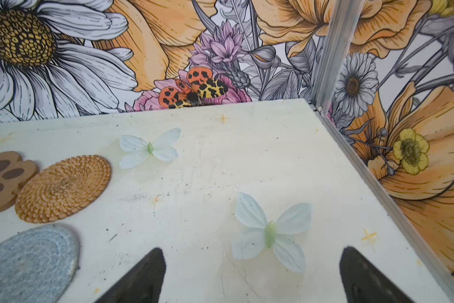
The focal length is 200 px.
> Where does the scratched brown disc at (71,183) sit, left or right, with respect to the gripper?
Left.
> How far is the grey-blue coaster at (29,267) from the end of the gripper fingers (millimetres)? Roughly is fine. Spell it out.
Two hundred sixty-nine millimetres.
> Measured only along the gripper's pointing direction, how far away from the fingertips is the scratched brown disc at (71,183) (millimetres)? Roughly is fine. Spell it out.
One hundred sixty-seven millimetres.
